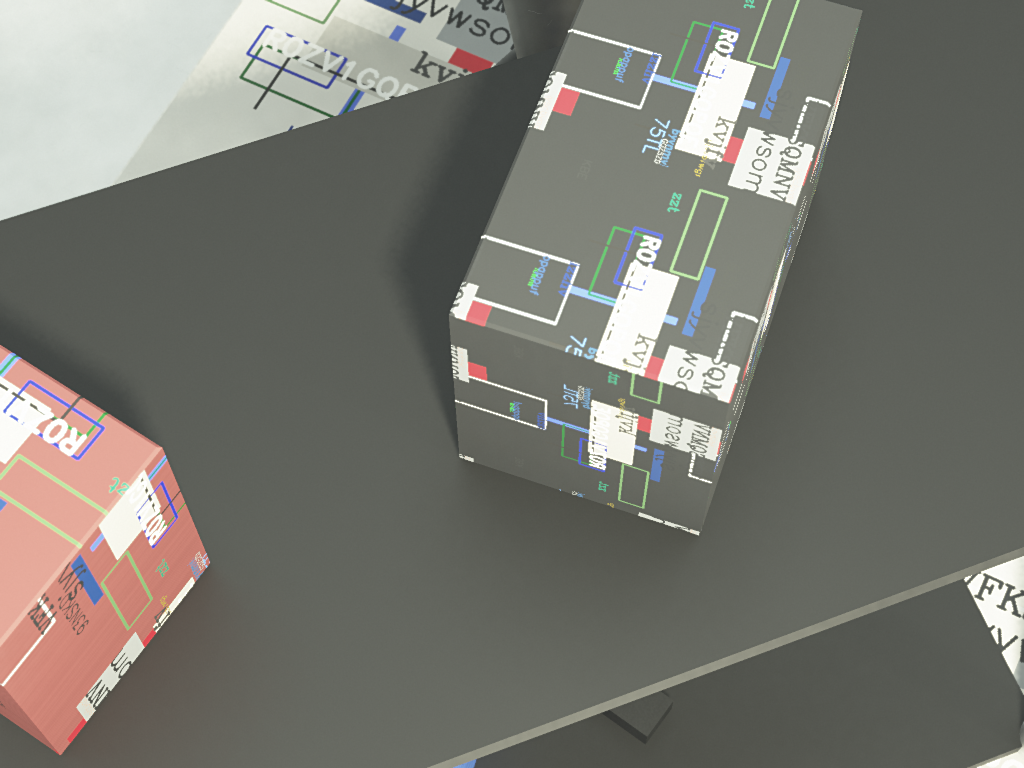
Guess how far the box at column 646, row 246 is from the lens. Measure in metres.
0.435 metres
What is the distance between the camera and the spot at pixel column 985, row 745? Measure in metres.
0.757 metres
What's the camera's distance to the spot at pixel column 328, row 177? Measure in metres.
0.539 metres
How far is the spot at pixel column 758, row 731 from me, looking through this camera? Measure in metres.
0.760 metres
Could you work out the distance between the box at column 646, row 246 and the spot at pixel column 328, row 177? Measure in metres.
0.137 metres
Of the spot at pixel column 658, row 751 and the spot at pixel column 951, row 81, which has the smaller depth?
the spot at pixel column 951, row 81
